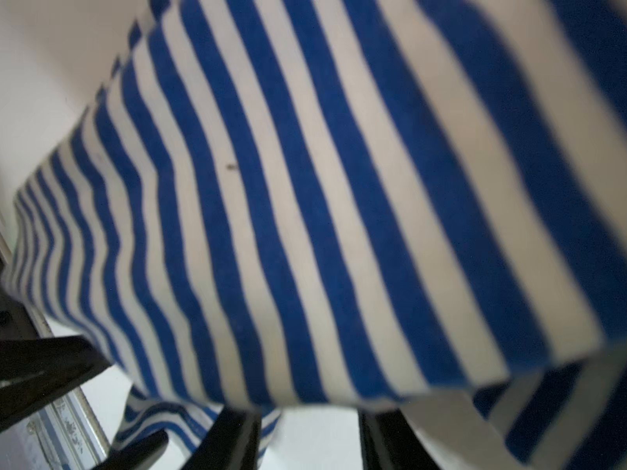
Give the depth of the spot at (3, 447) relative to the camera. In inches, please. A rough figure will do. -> Its depth is about 11 in.
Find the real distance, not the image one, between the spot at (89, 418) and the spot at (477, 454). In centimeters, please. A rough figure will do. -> Roughly 27 cm in a straight line.
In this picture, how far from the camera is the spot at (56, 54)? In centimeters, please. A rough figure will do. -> Somewhere near 18 cm.
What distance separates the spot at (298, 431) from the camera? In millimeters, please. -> Depth: 120 mm.
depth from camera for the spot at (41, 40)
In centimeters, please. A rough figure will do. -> I'd estimate 19 cm.
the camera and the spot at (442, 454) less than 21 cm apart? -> yes
